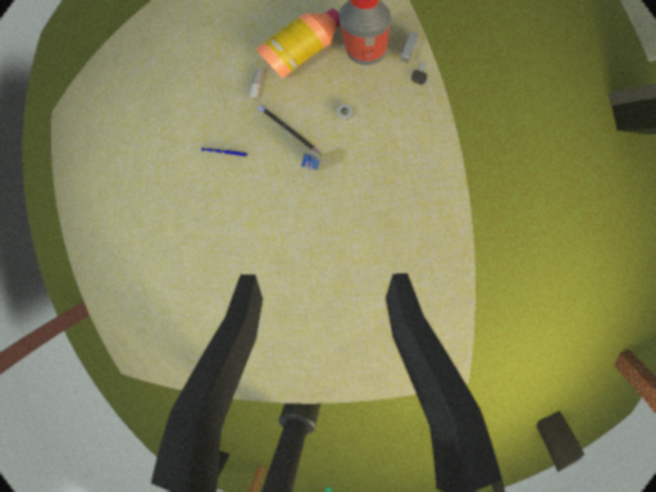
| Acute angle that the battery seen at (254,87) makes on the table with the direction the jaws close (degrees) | 80 degrees |
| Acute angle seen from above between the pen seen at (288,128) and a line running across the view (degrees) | 41 degrees |
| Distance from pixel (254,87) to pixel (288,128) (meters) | 0.089 m |
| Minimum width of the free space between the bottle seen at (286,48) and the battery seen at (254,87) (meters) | 0.012 m |
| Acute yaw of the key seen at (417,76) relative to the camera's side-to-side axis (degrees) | 71 degrees |
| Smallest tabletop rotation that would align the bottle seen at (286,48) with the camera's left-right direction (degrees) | 38 degrees |
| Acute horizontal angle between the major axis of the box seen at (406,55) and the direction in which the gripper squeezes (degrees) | 69 degrees |
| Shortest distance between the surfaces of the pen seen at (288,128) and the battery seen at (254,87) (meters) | 0.013 m |
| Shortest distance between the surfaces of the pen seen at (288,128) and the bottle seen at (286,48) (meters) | 0.052 m |
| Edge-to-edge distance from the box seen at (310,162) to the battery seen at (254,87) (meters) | 0.129 m |
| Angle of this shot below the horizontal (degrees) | 73 degrees |
